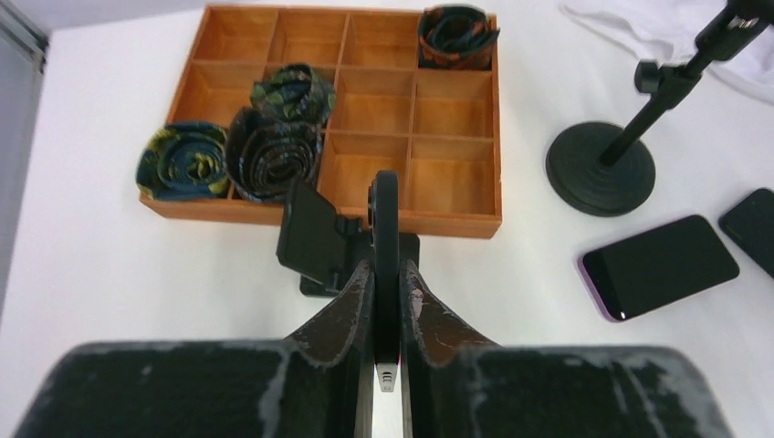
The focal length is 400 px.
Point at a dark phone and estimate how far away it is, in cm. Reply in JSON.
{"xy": [670, 262], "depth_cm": 38.1}
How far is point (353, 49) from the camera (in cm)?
48.3
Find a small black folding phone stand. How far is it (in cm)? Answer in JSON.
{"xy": [323, 245], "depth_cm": 32.2}
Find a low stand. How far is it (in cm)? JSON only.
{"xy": [601, 168], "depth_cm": 40.8}
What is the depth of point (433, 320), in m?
0.088
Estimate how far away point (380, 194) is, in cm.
13.8
